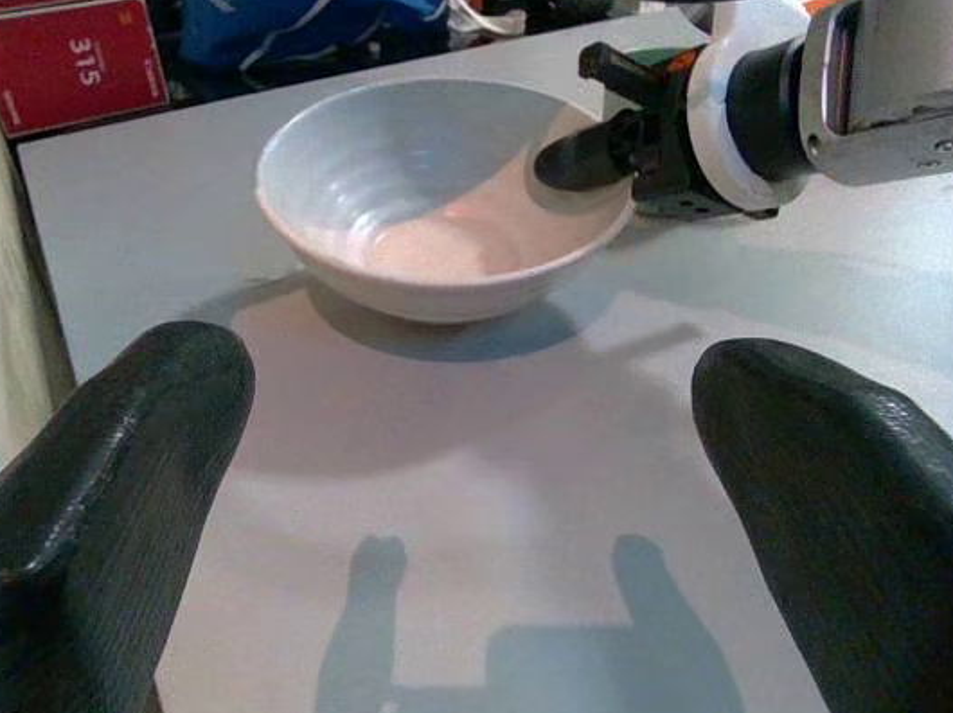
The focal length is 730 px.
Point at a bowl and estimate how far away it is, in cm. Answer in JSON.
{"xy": [401, 191], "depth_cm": 38.5}
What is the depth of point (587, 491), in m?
0.245
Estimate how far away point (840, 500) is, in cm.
7.1
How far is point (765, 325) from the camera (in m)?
0.316
